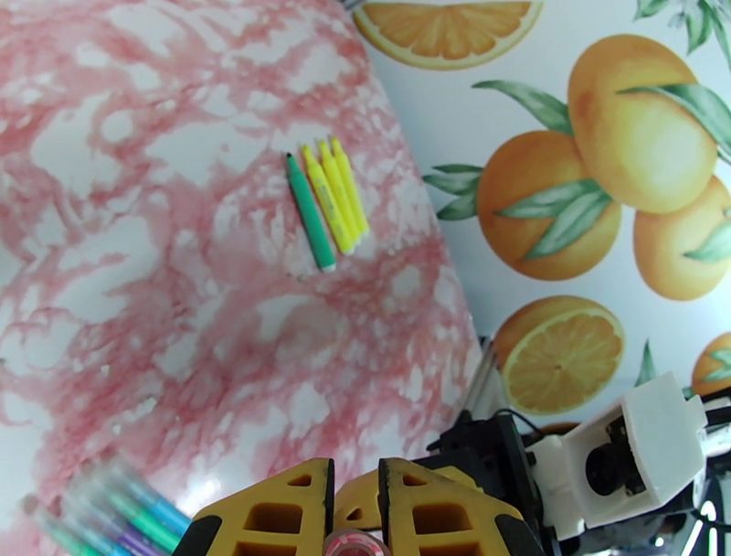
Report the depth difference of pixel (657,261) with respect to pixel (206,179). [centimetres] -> 23.6 centimetres
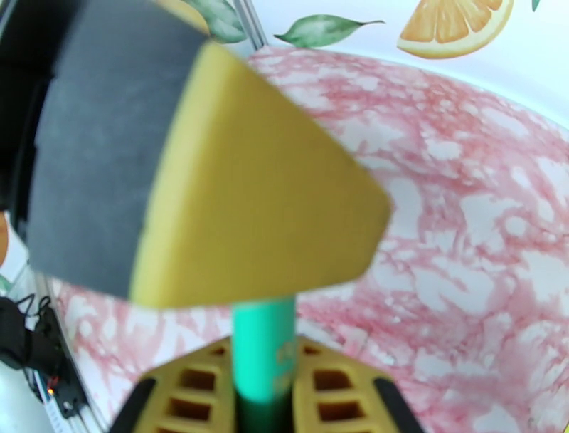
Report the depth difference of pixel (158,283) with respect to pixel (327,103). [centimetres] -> -40.2 centimetres
